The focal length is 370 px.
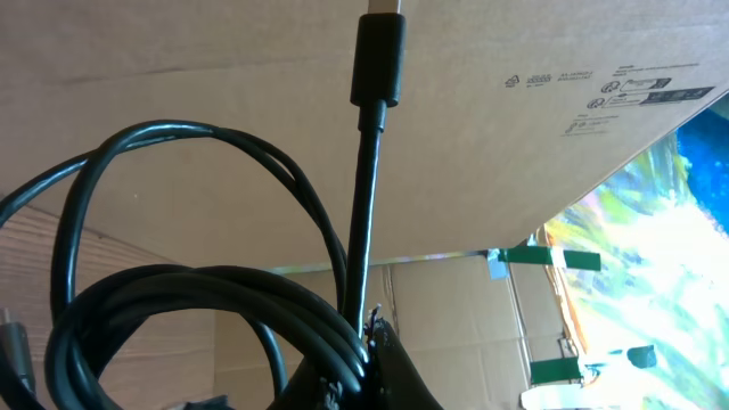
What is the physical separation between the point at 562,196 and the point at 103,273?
70.7 cm

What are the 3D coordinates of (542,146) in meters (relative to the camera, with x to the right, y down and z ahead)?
(0.207, -0.069, 0.430)

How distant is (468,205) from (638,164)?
779 millimetres

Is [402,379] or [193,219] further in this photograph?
[193,219]

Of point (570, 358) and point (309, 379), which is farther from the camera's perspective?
point (570, 358)

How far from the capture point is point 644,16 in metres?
0.265

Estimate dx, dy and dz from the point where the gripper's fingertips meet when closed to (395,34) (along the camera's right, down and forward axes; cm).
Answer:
(0.9, -7.9, 0.2)

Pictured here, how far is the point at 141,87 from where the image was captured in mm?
269

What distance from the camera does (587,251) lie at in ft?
3.181

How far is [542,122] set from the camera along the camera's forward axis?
38.4 cm

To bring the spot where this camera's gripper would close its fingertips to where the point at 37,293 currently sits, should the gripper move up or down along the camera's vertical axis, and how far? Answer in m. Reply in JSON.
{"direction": "down", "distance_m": 0.065}

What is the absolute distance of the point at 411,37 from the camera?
258mm

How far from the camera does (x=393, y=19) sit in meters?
0.098

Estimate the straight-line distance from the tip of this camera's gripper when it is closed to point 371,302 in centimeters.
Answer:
85.5

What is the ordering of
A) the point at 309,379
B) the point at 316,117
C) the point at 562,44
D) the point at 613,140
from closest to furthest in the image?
the point at 309,379
the point at 562,44
the point at 316,117
the point at 613,140

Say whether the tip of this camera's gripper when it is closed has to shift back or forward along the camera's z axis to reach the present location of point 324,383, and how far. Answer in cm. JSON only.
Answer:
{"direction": "back", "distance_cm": 3.4}

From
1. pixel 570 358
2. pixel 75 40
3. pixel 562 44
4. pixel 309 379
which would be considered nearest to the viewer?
pixel 309 379

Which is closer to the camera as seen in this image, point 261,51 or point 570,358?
point 261,51

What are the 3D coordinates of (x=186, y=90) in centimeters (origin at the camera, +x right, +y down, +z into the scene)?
(-13.6, -8.7, 27.9)

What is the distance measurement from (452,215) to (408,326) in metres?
0.397

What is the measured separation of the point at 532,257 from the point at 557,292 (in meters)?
0.102

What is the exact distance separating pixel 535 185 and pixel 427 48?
34.6cm

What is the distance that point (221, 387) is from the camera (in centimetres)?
86.0

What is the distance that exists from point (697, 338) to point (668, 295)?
11.0 cm

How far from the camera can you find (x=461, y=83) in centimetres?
31.3

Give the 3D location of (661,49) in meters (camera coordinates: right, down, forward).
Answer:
(0.243, -0.128, 0.301)

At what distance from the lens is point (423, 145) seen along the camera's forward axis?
0.401 metres
